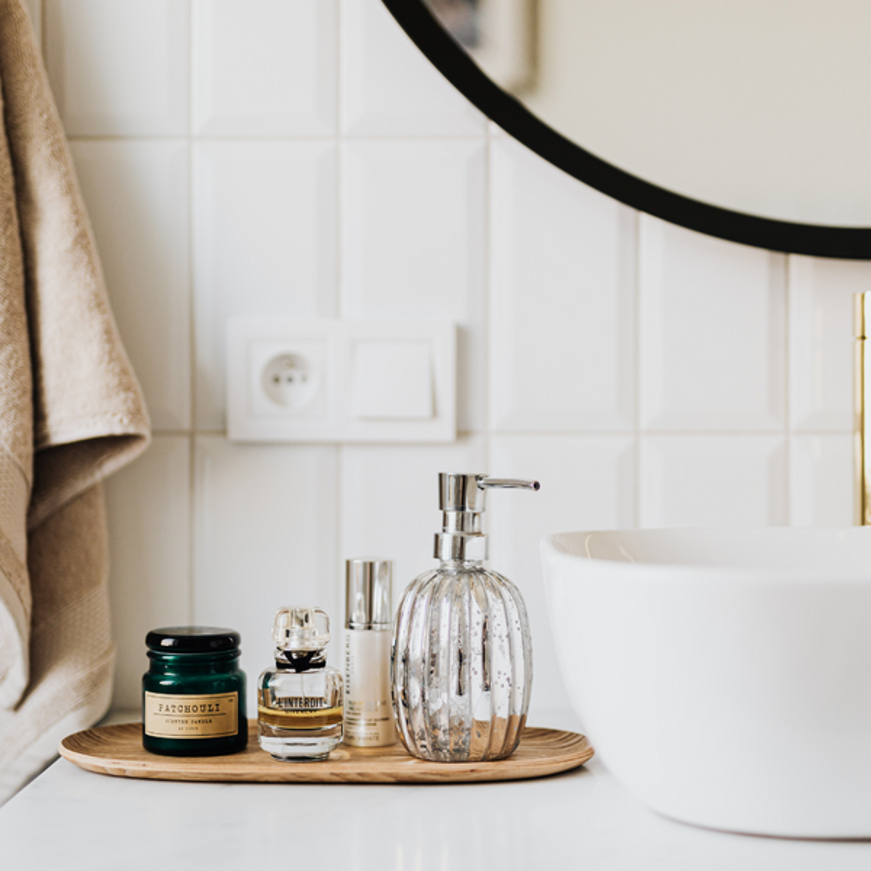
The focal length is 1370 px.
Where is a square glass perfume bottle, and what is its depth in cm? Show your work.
Pixel: (299, 690)
Opposite edges: (298, 761), (302, 608)
Size in pixels = sqrt((302 - 298)^2 + (761 - 608)^2) = 153 px
Actual size ≈ 8.9 cm
Depth = focal length * actual size / size in pixels = 1370 * 8.9 / 153 = 79.7 cm
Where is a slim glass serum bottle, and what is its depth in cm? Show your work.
Pixel: (367, 653)
Opposite edges: (367, 559), (369, 746)
Size in pixels = sqrt((369 - 367)^2 + (746 - 559)^2) = 187 px
Actual size ≈ 11.5 cm
Depth = focal length * actual size / size in pixels = 1370 * 11.5 / 187 = 84.3 cm
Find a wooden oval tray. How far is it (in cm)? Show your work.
Pixel: (330, 771)
Opposite edges: (64, 758), (582, 762)
Size in pixels = sqrt((582 - 64)^2 + (762 - 758)^2) = 518 px
Actual size ≈ 29.9 cm
Depth = focal length * actual size / size in pixels = 1370 * 29.9 / 518 = 79.1 cm
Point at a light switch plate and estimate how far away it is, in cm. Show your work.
Pixel: (340, 379)
Opposite edges: (227, 379), (453, 382)
Size in pixels = sqrt((453 - 227)^2 + (382 - 379)^2) = 226 px
Actual size ≈ 15.8 cm
Depth = focal length * actual size / size in pixels = 1370 * 15.8 / 226 = 95.8 cm
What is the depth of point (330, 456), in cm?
96.4
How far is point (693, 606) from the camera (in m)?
0.667
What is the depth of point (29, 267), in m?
0.886
